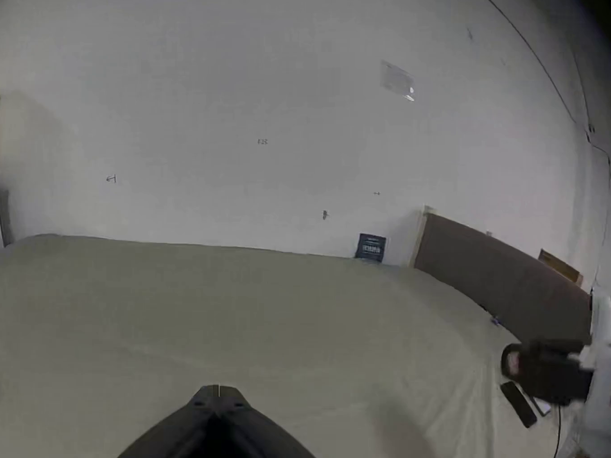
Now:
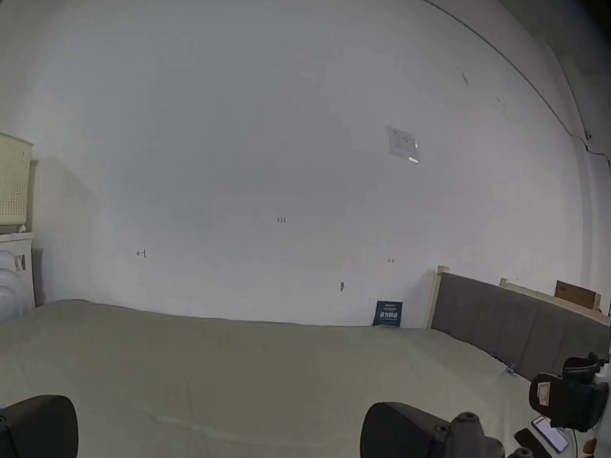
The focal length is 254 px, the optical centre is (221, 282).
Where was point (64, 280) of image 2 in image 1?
[33, 215]
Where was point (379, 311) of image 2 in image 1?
[361, 244]
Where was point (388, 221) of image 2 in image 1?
[376, 154]
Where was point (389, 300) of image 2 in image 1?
[372, 234]
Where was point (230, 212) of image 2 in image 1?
[208, 134]
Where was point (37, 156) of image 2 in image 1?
[1, 91]
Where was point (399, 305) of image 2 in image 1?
[382, 240]
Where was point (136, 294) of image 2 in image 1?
[108, 224]
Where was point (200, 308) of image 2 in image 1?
[176, 235]
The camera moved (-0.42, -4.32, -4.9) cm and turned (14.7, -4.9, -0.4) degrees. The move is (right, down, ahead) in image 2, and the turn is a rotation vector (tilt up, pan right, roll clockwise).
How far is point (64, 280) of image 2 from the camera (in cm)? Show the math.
In image 1: (33, 215)
Lens distortion: too large to triangulate
Depth: about 120.8 cm
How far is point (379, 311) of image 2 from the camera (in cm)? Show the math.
In image 1: (361, 244)
Lens distortion: too large to triangulate
Depth: about 116.3 cm
